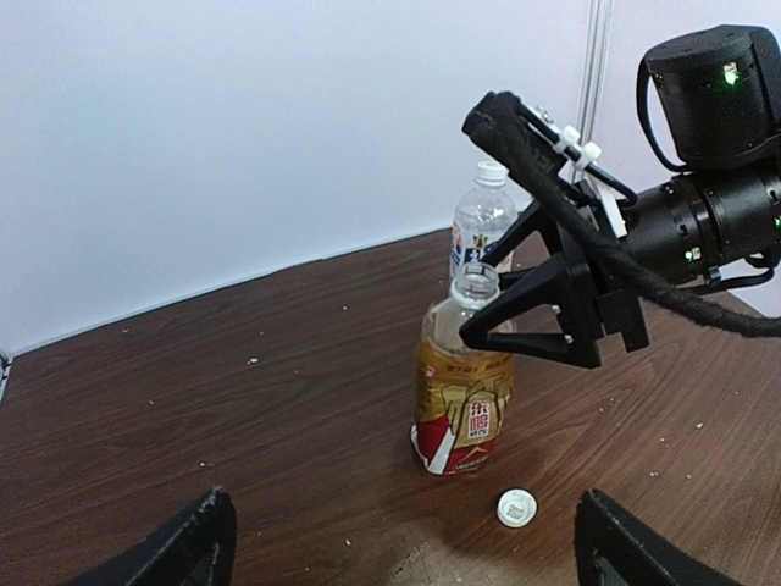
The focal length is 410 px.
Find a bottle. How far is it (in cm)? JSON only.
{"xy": [461, 383], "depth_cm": 26.8}
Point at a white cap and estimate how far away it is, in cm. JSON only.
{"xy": [516, 509], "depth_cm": 29.5}
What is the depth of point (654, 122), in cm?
66.6
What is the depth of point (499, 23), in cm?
58.4
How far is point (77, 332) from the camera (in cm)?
47.1
